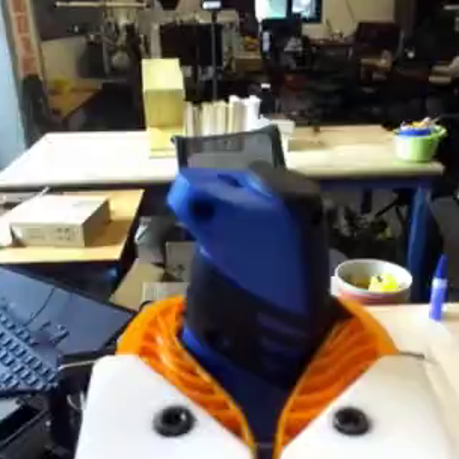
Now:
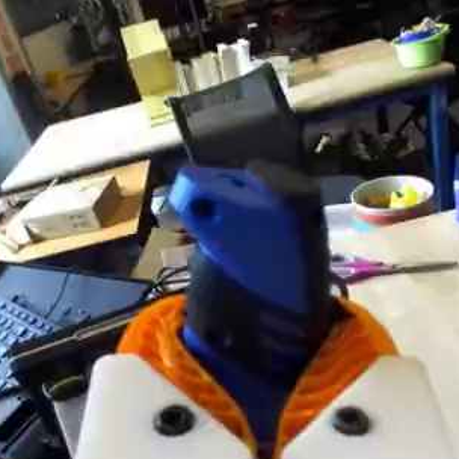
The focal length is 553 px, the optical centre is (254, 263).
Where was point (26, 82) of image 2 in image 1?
[36, 86]
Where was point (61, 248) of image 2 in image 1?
[41, 258]
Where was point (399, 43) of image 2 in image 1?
[398, 134]
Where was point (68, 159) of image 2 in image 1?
[62, 171]
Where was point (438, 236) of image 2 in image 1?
[410, 326]
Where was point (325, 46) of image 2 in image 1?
[326, 118]
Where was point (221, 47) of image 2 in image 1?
[232, 99]
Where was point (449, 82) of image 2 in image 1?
[435, 180]
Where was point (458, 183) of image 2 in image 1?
[436, 281]
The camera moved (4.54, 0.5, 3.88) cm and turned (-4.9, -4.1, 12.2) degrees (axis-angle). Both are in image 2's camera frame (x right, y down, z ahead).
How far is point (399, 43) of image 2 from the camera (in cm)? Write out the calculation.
In image 1: (398, 134)
Lens distortion: small
Without the rotation = (398, 134) rotated by (4.9, 4.1, -12.2) degrees = (408, 47)
Disparity in x = 408 − 399 = 9 px, too small to triangulate
Estimated depth ≈ 215.8 cm
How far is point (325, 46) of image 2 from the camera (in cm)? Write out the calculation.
In image 1: (326, 118)
Lens distortion: small
Without the rotation = (326, 118) rotated by (4.9, 4.1, -12.2) degrees = (330, 48)
Disparity in x = 330 − 325 = 5 px, too small to triangulate
Estimated depth ≈ 436.5 cm
